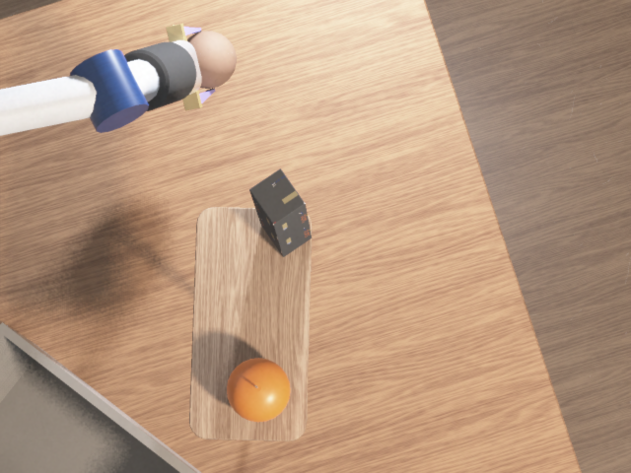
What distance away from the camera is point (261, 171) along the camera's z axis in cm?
237.7

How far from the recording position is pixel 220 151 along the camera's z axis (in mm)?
2383

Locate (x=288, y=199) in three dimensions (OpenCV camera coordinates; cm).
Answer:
(-2.7, -3.7, 189.1)

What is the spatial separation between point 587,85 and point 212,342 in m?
1.251

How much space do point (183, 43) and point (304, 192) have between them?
314 millimetres

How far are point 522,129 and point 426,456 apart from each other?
948 millimetres

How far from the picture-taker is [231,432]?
2059 millimetres

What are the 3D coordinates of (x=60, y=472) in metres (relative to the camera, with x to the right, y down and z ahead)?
(-0.309, 0.286, 2.319)

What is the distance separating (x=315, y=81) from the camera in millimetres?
2395

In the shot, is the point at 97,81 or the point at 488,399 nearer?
the point at 97,81

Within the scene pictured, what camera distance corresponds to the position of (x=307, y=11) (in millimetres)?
2410

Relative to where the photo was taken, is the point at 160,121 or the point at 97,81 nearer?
the point at 97,81

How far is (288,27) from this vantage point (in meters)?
2.407

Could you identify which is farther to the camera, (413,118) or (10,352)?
(413,118)

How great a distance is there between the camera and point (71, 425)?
232.8 cm

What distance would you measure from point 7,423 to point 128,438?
0.491 ft

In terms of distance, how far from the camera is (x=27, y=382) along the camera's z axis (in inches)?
92.07
